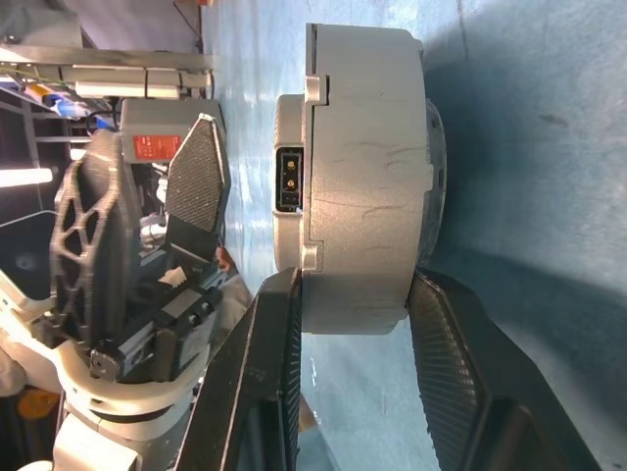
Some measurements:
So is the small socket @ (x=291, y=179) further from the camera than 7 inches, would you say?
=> No.
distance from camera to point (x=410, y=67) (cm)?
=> About 8.9 centimetres.
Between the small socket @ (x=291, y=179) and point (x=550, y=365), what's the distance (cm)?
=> About 7.6 centimetres.
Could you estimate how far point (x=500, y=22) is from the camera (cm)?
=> About 9.8 centimetres.
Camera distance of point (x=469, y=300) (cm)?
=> About 7.6 centimetres.
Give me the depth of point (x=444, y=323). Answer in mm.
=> About 72 millimetres.
